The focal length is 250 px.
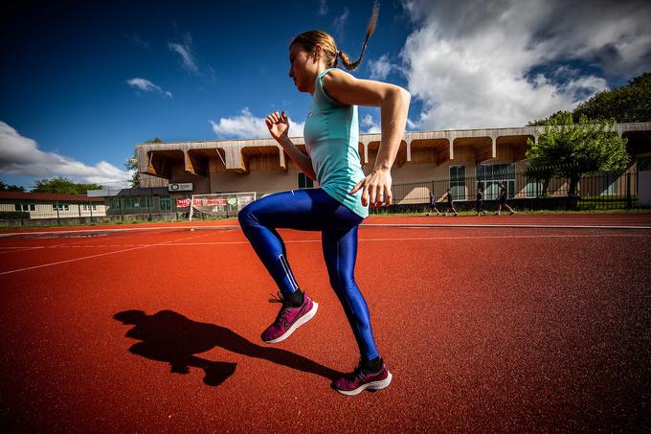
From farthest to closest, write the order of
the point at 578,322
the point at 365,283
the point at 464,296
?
the point at 365,283 > the point at 464,296 > the point at 578,322

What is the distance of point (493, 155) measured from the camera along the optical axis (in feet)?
61.3

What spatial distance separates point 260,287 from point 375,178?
2.40m

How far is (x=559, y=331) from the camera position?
6.15ft

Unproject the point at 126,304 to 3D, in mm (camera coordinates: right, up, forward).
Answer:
(-2219, -973, 2762)

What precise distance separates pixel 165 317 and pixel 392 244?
4.33 metres

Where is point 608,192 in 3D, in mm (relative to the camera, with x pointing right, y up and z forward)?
(23899, 2103, 20891)

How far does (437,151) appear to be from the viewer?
21.5 metres

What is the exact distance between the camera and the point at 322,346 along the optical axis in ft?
6.09

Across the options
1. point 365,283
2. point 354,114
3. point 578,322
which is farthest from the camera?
point 365,283

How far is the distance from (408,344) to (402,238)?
15.6ft

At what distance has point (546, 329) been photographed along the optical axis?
191 centimetres

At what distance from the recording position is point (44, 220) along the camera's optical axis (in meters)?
19.9

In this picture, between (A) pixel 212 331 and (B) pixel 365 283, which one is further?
(B) pixel 365 283

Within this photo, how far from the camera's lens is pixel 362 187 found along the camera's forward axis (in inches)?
49.1

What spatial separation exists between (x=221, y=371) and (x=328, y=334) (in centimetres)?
81

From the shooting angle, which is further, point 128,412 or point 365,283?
point 365,283

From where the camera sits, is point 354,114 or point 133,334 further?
point 133,334

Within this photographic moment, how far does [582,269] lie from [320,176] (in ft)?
12.7

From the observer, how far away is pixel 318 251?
198 inches

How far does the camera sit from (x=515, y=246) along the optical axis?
4.67 m

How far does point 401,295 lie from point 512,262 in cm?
218

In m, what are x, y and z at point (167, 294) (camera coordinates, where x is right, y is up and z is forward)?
(-1.92, -0.94, 2.99)
